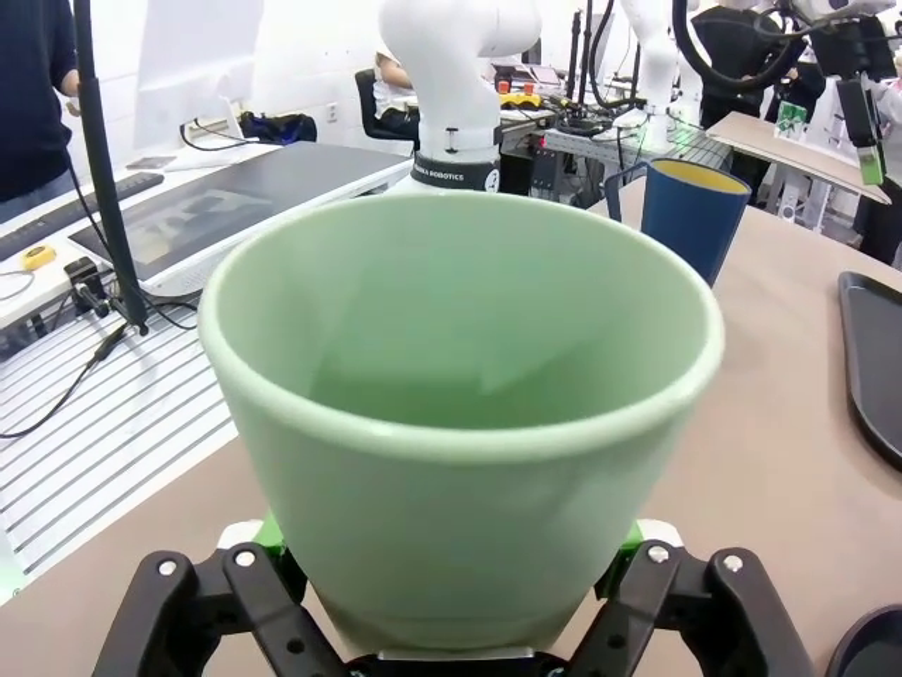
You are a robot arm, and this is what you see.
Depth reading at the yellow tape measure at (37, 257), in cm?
62.3
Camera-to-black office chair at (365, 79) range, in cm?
220.9
